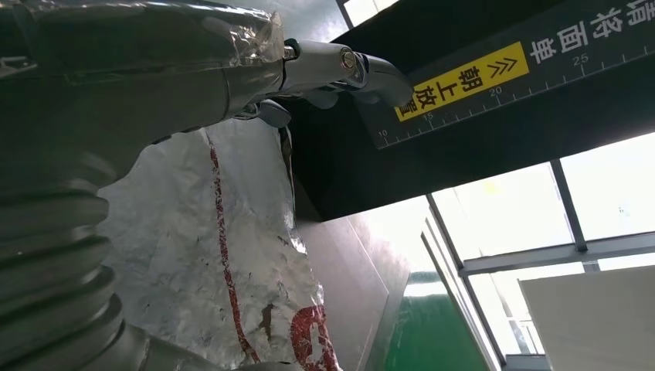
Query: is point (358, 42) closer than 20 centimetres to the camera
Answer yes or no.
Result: no
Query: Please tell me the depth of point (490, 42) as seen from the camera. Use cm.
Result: That's 22.2 centimetres.
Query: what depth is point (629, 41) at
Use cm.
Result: I'd estimate 19.3 centimetres.
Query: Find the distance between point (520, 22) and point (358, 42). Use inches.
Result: They're about 4.4 inches apart.
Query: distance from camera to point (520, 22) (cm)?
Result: About 21.0 centimetres.
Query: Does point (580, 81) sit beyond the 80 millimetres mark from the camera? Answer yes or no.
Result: yes
